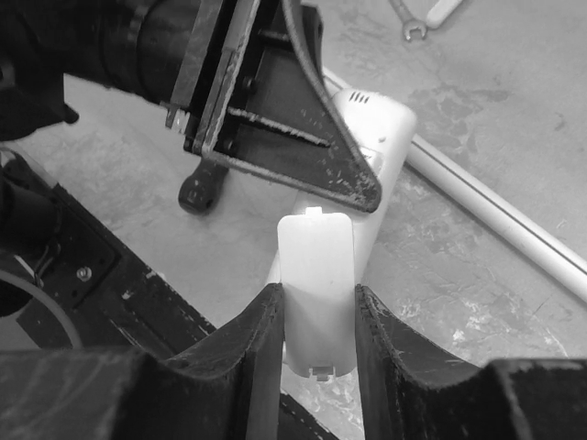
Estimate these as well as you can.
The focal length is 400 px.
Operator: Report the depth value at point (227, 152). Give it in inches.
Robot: approximately 7.3 inches
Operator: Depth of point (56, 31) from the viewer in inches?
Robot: approximately 8.4 inches
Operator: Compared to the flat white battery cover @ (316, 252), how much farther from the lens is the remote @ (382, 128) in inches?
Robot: approximately 1.5 inches
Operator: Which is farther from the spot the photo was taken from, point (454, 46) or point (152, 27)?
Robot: point (454, 46)
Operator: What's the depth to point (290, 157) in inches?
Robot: approximately 7.3 inches
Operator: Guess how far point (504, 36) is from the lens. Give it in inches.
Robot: approximately 14.8 inches
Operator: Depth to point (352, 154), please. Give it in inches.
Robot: approximately 7.0 inches
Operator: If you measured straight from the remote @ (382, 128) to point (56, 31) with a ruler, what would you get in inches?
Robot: approximately 6.8 inches
